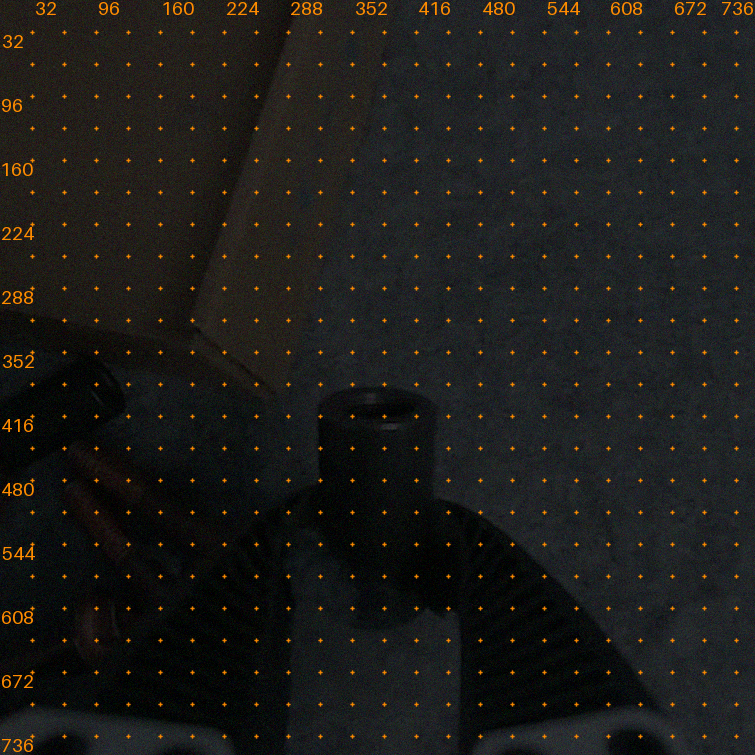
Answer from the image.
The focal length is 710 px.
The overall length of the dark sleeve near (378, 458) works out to 3 cm.
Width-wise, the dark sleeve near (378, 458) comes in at 2 cm.
